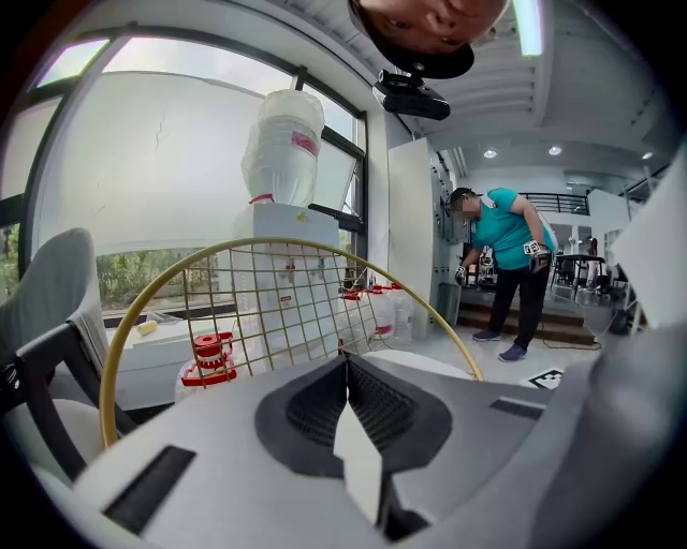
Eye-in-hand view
Is point (334, 161) nearer than 3 ft to the camera or not?
1: Yes
2: No
=> 2
How far off is point (396, 258) from whoever took this picture?
1: 8.6 ft
2: 2.6 ft
3: 15.5 ft
4: 4.8 ft
=> 4
Does point (470, 280) appear closer to the camera than point (337, 133) in this picture?
1: Yes
2: No
=> 2
